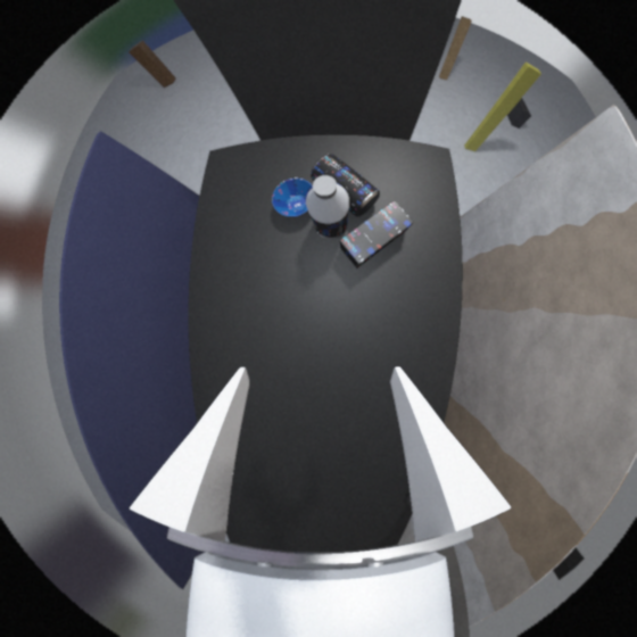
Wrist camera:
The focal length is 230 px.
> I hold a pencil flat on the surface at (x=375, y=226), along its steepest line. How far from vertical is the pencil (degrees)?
90
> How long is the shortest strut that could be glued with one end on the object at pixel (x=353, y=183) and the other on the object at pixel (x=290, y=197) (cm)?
1.1
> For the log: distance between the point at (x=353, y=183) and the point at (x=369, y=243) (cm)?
11.1
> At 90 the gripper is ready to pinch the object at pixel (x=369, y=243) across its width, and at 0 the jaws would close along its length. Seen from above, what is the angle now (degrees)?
38
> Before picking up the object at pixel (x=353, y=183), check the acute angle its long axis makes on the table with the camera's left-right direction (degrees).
46
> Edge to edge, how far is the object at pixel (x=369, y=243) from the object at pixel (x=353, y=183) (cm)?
2.3
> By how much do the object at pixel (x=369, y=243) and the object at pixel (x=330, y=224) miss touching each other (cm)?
1.7
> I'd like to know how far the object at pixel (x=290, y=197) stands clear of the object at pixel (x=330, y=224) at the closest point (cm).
0.9
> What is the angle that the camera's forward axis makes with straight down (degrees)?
7
